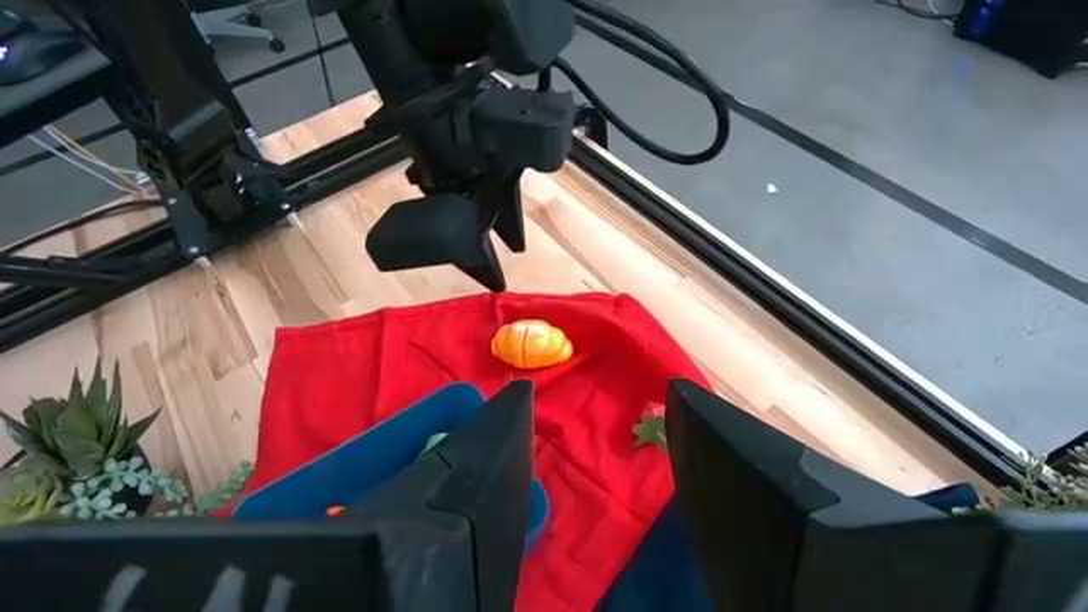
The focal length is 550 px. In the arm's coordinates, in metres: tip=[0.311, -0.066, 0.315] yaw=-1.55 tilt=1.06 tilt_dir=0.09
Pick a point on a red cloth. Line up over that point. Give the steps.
Red cloth: pixel (357, 366)
Going straight down, the gripper lands: below the picture
Offset right in the picture ≈ -0.229 m
Offset up in the picture ≈ 0.229 m
Picture right, in the arm's axes = (cos(yaw), sin(yaw)) = (cos(-1.55), sin(-1.55)) = (0.021, -1.000)
Picture up, in the arm's axes = (-sin(yaw), cos(yaw)) = (1.000, 0.021)
Move = offset right × picture right + offset up × picture up = -0.229 × (0.021, -1.000) + 0.229 × (1.000, 0.021) = (0.224, 0.234) m
Goal = tip + move = (0.311, -0.066) + (0.224, 0.234) = (0.535, 0.168) m
Distance to move = √(0.224² + 0.234²) = 0.324 m
Lined up before the move (within 0.02 m)? 0.324 ≥ 0.02, so no
